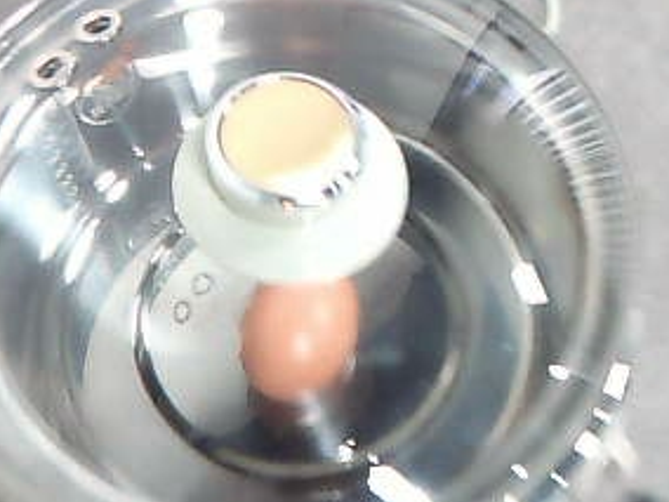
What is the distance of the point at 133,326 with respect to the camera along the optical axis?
0.48m

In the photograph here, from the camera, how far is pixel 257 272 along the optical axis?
1.079ft

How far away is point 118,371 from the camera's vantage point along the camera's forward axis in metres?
0.47

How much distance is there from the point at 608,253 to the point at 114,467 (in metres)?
0.23

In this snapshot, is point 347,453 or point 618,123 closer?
point 347,453

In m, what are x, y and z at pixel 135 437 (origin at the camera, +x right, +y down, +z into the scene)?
(-0.083, 0.079, 0.465)

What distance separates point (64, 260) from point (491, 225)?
0.573 feet

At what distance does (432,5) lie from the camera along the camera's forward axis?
0.41 metres

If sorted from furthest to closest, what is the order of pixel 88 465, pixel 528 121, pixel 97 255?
pixel 97 255
pixel 528 121
pixel 88 465

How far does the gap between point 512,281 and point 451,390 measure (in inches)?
2.14

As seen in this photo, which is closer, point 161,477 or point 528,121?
point 528,121

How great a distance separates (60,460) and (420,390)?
17.6 cm

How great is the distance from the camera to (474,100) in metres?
0.43

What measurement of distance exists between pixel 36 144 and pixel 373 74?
0.13m

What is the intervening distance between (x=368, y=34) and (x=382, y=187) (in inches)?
4.62

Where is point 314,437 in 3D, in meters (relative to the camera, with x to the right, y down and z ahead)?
(-0.009, 0.080, 0.464)

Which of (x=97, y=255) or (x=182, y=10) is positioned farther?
(x=97, y=255)

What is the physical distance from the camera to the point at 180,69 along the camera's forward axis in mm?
420

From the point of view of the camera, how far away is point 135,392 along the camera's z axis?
0.47 m

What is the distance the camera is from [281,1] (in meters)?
0.42

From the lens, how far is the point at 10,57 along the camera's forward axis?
38.6cm

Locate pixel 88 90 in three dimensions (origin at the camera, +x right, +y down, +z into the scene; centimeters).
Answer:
(-8.6, -5.7, 40.3)

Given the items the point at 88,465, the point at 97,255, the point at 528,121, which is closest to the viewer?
the point at 88,465
